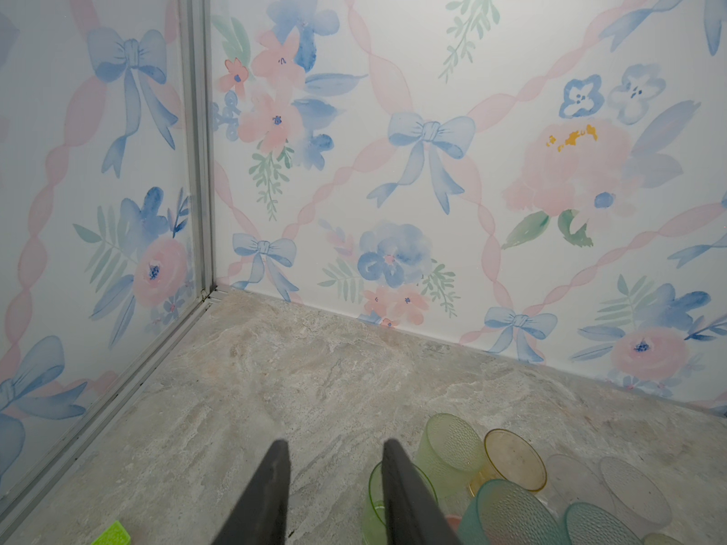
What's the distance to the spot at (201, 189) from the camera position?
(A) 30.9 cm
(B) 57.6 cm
B

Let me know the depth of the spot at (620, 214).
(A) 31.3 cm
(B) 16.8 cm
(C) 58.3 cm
C

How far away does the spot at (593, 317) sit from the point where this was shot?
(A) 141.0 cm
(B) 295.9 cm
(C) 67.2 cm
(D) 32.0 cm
C

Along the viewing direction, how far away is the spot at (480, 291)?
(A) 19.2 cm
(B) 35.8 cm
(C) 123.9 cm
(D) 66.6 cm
D

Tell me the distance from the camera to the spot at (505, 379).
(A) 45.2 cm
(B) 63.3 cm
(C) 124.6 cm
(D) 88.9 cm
B

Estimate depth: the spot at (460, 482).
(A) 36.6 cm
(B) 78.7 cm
A

